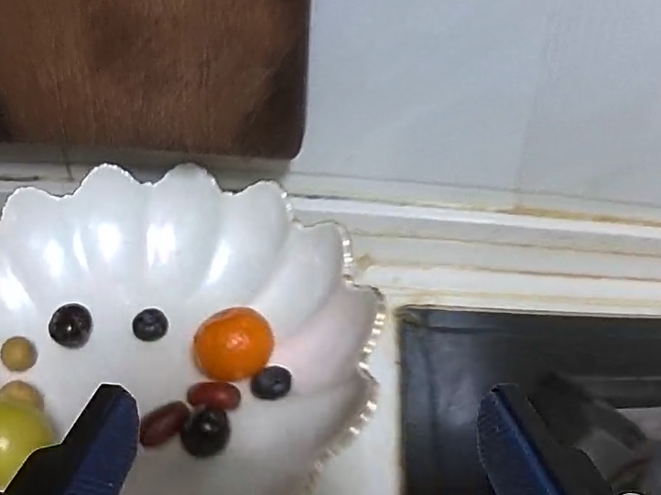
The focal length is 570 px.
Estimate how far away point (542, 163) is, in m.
0.368
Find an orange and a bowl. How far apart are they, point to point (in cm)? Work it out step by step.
Orange: pixel (235, 339), depth: about 30.0 cm
Bowl: pixel (185, 248), depth: about 38.4 cm
Gap across the image: about 6.6 cm
Depth gap = 38.4 - 30.0 = 8.4 cm
Distance = sqrt(gap across the image^2 + depth gap^2) = sqrt(6.6^2 + 8.4^2) = 10.7 cm
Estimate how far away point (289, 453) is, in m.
0.264
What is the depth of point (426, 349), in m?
0.343
